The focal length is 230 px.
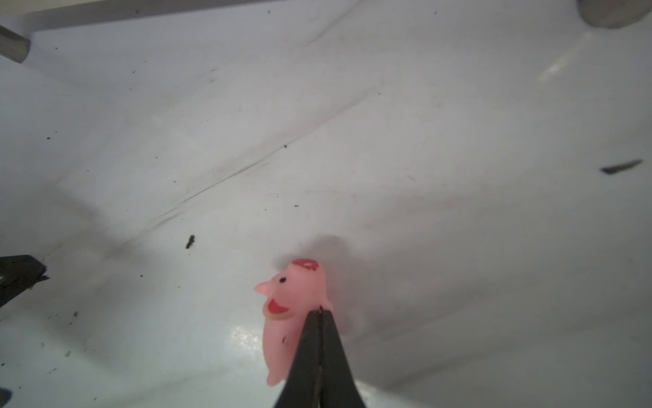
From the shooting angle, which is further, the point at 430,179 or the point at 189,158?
the point at 189,158

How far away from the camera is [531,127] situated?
0.337ft

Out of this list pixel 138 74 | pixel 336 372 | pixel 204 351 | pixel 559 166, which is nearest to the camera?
pixel 336 372

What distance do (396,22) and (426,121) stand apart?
2.24 inches

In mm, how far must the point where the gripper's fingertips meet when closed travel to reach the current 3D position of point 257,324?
49

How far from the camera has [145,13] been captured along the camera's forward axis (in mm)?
188

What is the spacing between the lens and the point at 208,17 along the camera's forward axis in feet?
0.548

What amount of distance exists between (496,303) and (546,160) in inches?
2.46

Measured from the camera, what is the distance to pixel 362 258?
11.6cm

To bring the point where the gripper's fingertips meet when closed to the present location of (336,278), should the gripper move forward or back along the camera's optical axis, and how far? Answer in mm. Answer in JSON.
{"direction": "forward", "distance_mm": 24}

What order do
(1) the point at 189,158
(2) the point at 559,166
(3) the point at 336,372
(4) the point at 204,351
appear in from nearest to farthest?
(3) the point at 336,372 < (2) the point at 559,166 < (4) the point at 204,351 < (1) the point at 189,158

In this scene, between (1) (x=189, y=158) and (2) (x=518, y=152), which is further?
(1) (x=189, y=158)

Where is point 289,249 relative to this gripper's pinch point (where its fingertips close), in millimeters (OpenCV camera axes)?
(-14, -21, 32)

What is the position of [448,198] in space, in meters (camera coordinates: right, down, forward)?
(0.062, 0.003, 0.108)

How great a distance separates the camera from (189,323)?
0.138 meters

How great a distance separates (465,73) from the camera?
11.3 centimetres

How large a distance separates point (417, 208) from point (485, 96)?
2.37 inches

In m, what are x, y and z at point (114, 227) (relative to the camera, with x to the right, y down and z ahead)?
(-0.147, 0.024, 0.166)

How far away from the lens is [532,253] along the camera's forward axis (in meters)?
0.097

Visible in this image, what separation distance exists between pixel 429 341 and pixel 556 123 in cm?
10.7

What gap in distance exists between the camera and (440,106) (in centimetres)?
11.5

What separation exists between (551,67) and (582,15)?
2.5 centimetres

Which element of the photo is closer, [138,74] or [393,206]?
[393,206]

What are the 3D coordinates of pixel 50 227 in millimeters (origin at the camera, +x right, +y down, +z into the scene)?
(-218, 27, 186)

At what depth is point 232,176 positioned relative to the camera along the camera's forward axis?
14.3cm

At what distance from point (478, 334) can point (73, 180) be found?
289 millimetres

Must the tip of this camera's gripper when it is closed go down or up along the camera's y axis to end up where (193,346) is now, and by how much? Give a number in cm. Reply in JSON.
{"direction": "down", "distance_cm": 3.5}
